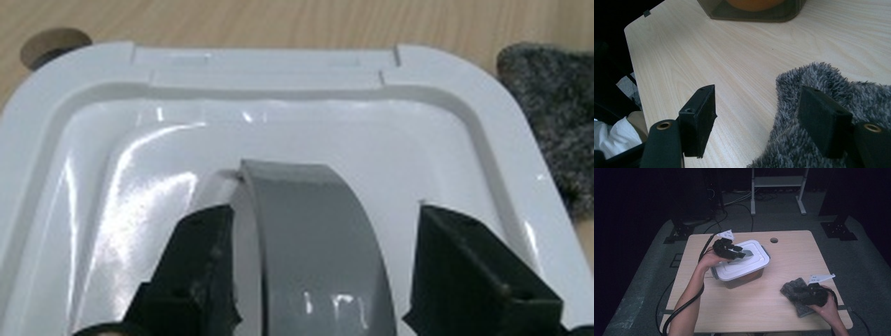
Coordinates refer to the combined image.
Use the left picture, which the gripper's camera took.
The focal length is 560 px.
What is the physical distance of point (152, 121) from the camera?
7.28 inches

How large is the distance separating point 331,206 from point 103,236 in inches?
3.38

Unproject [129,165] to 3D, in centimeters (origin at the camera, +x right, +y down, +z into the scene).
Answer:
(-5.3, -0.1, 17.5)

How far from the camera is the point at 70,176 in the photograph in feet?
0.553

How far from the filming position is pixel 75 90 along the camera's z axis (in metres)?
0.179

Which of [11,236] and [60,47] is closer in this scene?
[11,236]

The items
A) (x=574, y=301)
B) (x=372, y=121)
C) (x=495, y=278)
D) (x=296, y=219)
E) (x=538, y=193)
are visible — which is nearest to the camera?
(x=495, y=278)

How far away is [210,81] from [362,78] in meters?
0.051

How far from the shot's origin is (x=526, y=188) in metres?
0.166

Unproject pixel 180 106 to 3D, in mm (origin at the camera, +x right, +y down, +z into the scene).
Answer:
(-39, -20, 188)

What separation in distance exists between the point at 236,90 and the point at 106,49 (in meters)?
0.048

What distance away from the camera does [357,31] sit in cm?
42.3

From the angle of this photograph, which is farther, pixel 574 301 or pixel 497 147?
pixel 497 147

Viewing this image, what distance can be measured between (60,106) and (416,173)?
0.115 meters

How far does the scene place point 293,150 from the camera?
18.4 cm

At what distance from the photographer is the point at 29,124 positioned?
0.170 m

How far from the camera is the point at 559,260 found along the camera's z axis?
0.493ft
